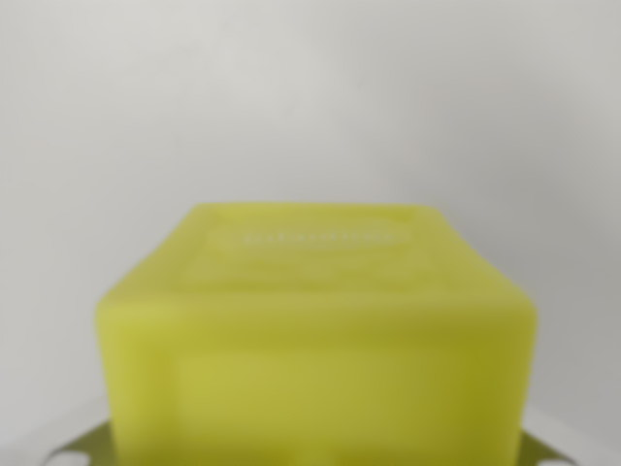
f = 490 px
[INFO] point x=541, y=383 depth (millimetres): 375
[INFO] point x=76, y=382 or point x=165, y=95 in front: point x=165, y=95
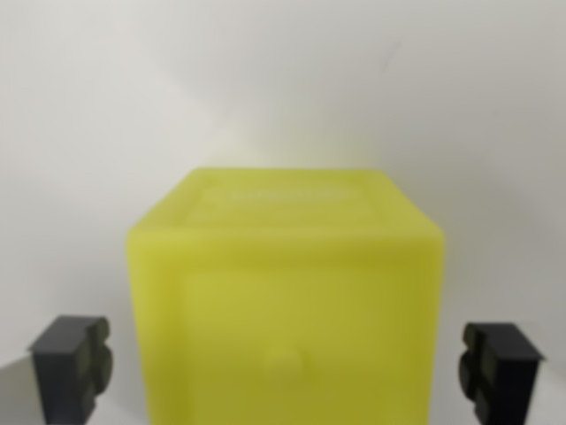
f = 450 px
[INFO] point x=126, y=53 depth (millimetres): 121
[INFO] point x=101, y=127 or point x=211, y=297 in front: point x=211, y=297
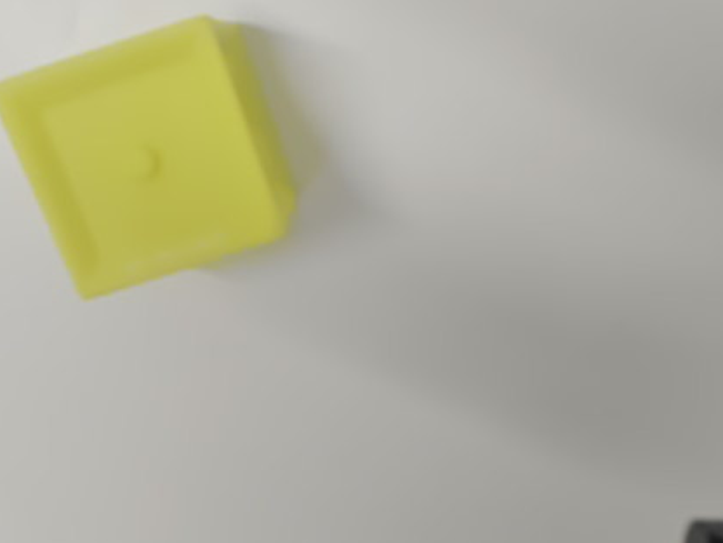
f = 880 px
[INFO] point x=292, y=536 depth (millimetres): 292
